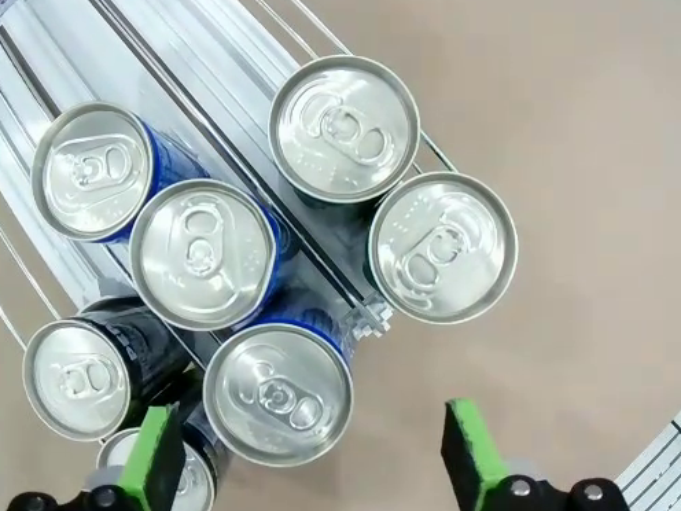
Operator: Give the depth of pixel column 70, row 164 relative to the camera. Use inches.
Robot: 6.4
Operator: Is the dispenser seen at column 135, row 7 at a shallower depth than the silver can tops seen at column 278, row 394? Write 1 for yes and 0 for no.
Robot: 0
Operator: Checking: how far is pixel column 324, row 441 from my camera right now? Use inches.
Robot: 6.5
Operator: In this picture, how far from the camera is pixel column 552, row 99? Use inches.
Robot: 12.2
Operator: Say whether pixel column 305, row 21 is located less than 19in from the camera that shot this. Write 1 for yes and 0 for no.
Robot: 1
Operator: Work out whether pixel column 356, row 371 or pixel column 217, row 269 is the more distant one.
Robot: pixel column 356, row 371
